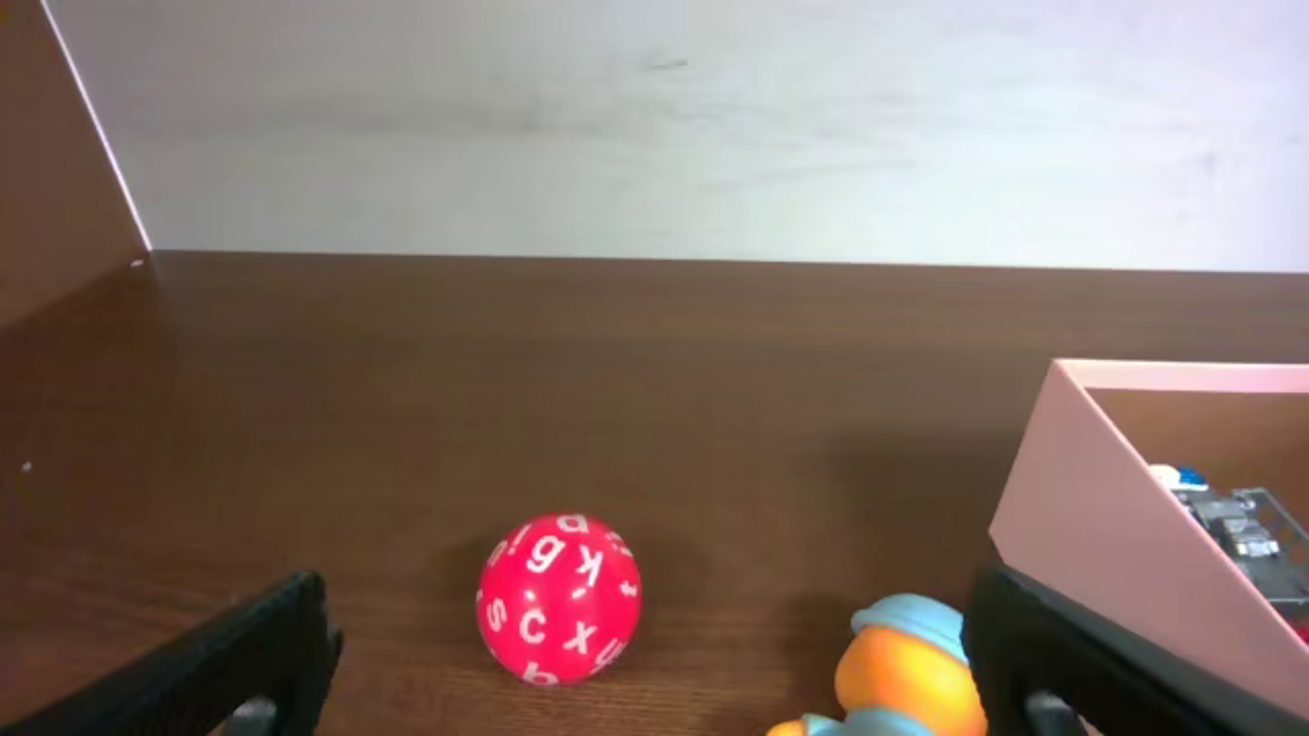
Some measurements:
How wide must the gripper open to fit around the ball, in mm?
approximately 61 mm

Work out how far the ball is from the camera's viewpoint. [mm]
approximately 239 mm

